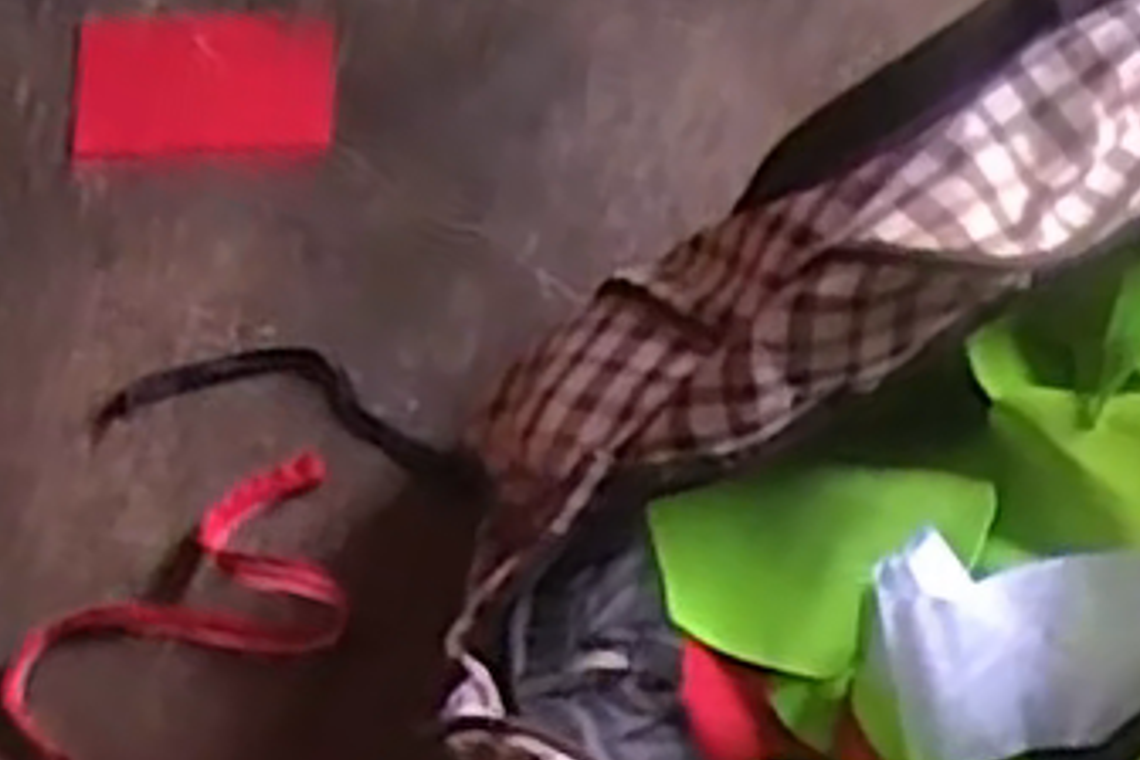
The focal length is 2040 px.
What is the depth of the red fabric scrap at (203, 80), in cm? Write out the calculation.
Edge pixels: (71, 92), (336, 92)
Physical size: about 10.5 cm
Size in the image = 336 - 71 = 265 px
Depth = focal length * physical size / size in the image = 2040 * 10.5 / 265 = 80.8 cm
